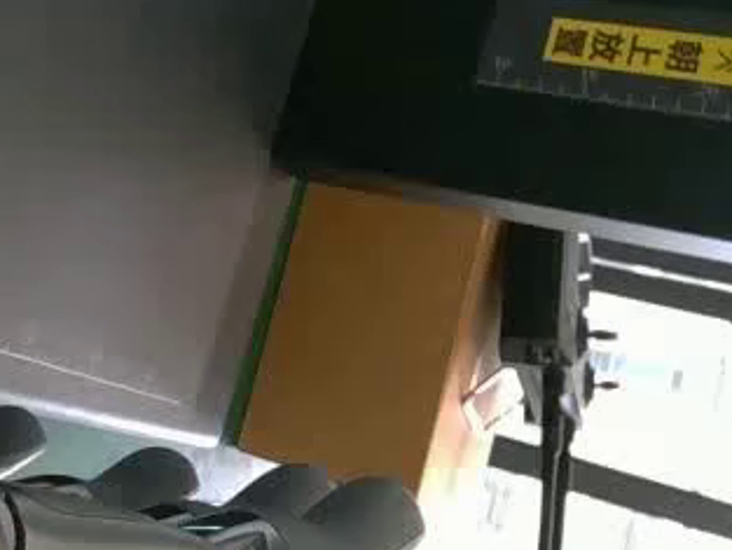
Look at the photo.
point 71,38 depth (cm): 33
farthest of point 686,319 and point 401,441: point 686,319
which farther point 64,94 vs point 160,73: point 160,73
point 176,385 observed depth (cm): 45
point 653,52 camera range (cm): 46
